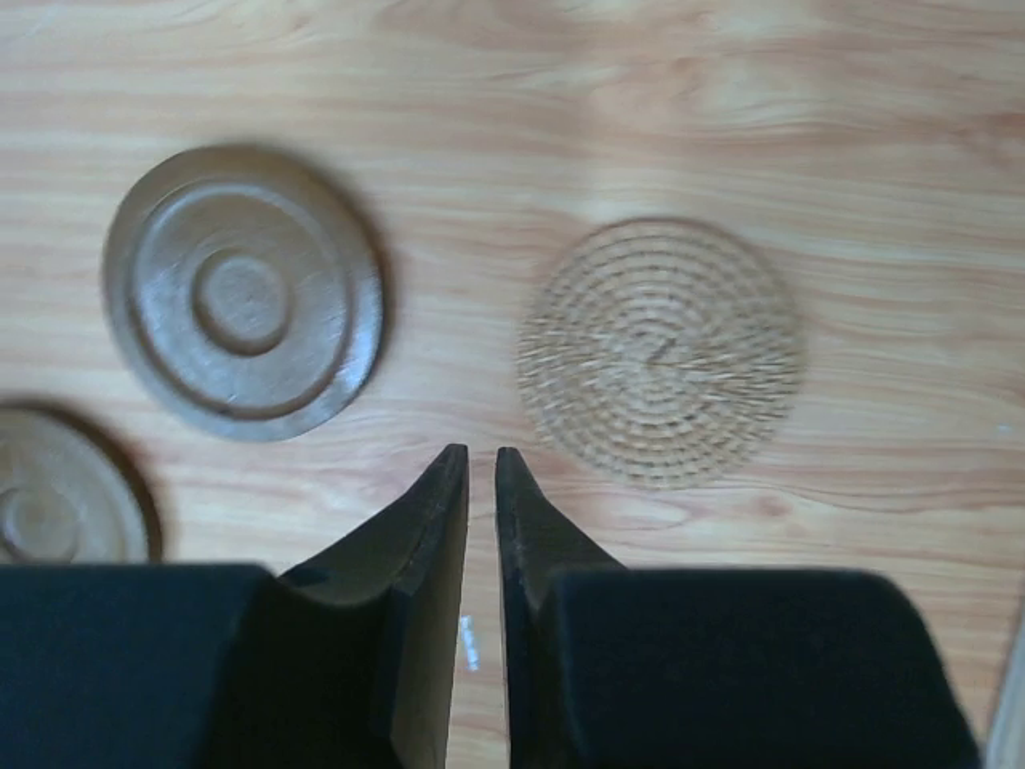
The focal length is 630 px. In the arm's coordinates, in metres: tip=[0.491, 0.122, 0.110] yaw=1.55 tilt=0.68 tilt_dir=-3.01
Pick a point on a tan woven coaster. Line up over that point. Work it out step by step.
Tan woven coaster: pixel (660, 356)
Spot straight below the gripper: (518, 388)
Error right in the image: about 0.052 m
Error up in the image: about 0.014 m
Image right, in the arm's axes = (cos(yaw), sin(yaw)) = (cos(1.55), sin(1.55)) = (0.021, 1.000)
Image up, in the arm's axes = (-sin(yaw), cos(yaw)) = (-1.000, 0.021)
Move = error right * image right + error up * image up = 0.052 * (0.021, 1.000) + 0.014 * (-1.000, 0.021) = (-0.013, 0.052) m
New position = tip + move = (0.491, 0.122) + (-0.013, 0.052) = (0.478, 0.174) m
Distance to move = sqrt((-0.013)^2 + 0.052^2) = 0.054 m
Lined up to begin with (within 0.02 m)? 0.054 >= 0.02, so no
